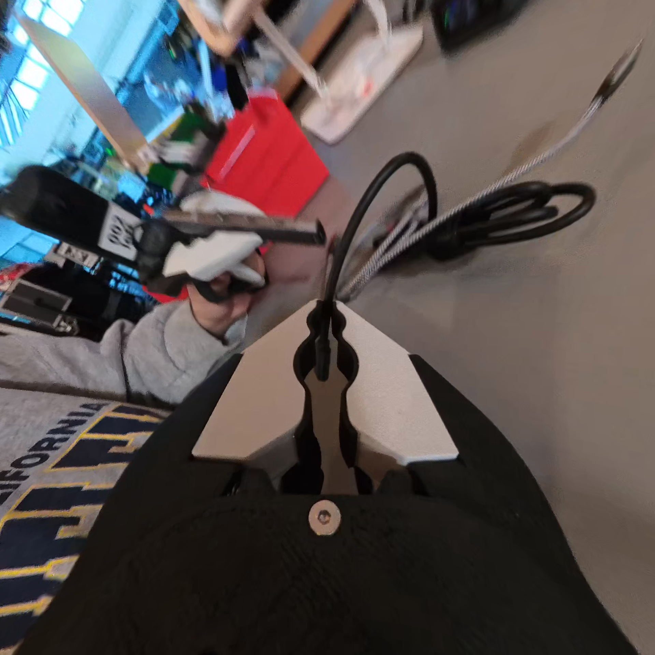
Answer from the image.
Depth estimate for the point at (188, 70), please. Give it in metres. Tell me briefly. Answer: The depth of the point at (188, 70) is 4.296 m.
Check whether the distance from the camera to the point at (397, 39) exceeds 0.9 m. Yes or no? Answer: no
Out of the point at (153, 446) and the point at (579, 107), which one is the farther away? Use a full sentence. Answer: Of the pair the point at (153, 446) and the point at (579, 107), the one farther out is the point at (579, 107).
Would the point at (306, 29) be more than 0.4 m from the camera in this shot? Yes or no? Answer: yes
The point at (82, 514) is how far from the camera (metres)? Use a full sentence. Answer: From the viewpoint of this photo, the point at (82, 514) is 0.238 m away.
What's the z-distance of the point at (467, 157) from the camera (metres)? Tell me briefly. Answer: The point at (467, 157) sits 0.220 m from the camera.
